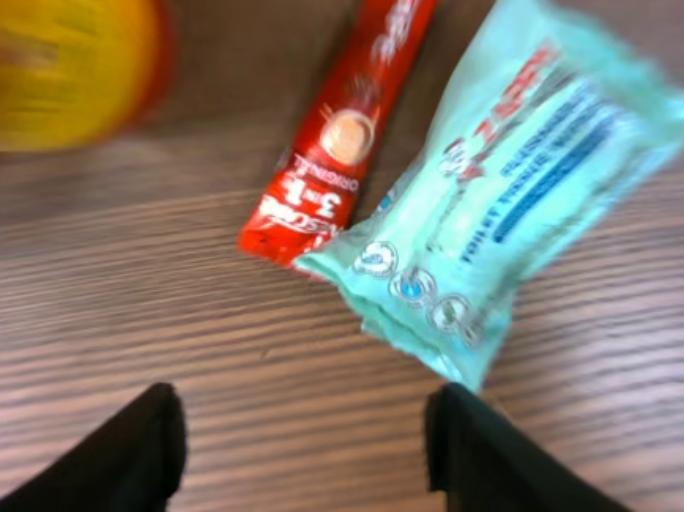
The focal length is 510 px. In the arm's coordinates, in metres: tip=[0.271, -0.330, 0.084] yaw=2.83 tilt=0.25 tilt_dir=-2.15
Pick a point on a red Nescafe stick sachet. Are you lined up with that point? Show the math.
Red Nescafe stick sachet: pixel (308, 199)
Spot straight below the gripper: (291, 267)
Gap right in the picture ≈ 0.005 m
Gap up in the picture ≈ 0.027 m
Picture right, in the arm's axes = (cos(yaw), sin(yaw)) = (cos(2.83), sin(2.83)) = (-0.952, 0.307)
Picture up, in the arm's axes = (-sin(yaw), cos(yaw)) = (-0.307, -0.952)
Move = gap right * picture right + gap up * picture up = 0.005 * (-0.952, 0.307) + 0.027 * (-0.307, -0.952) = (-0.013, -0.024) m
Target = tip + move = (0.271, -0.330) + (-0.013, -0.024) = (0.258, -0.354) m
Length of the move = sqrt((-0.013)^2 + (-0.024)^2) = 0.027 m
Lined up (within 0.02 m)? 0.027 >= 0.02, so no
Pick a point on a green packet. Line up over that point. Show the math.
Green packet: pixel (565, 120)
Spot straight below the gripper: (291, 267)
Gap right in the picture ≈ 0.077 m
Gap up in the picture ≈ 0.053 m
Picture right, in the arm's axes = (cos(yaw), sin(yaw)) = (cos(2.83), sin(2.83)) = (-0.952, 0.307)
Picture up, in the arm's axes = (-sin(yaw), cos(yaw)) = (-0.307, -0.952)
Move = gap right * picture right + gap up * picture up = 0.077 * (-0.952, 0.307) + 0.053 * (-0.307, -0.952) = (-0.090, -0.027) m
Target = tip + move = (0.271, -0.330) + (-0.090, -0.027) = (0.181, -0.357) m
Length of the move = sqrt((-0.090)^2 + (-0.027)^2) = 0.094 m
Lined up already (within 0.02 m)? 0.094 >= 0.02, so no
